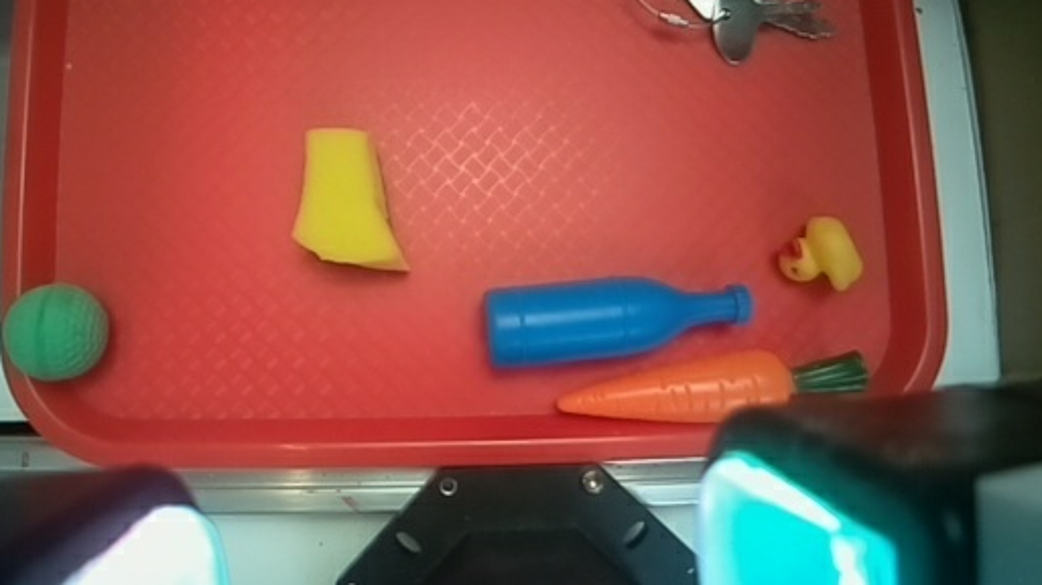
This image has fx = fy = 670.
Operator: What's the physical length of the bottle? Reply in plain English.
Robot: 10.8 centimetres end to end.
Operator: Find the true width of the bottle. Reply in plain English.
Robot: Looks like 3.0 centimetres.
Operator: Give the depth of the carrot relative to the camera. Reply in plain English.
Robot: Estimated at 26.2 centimetres.
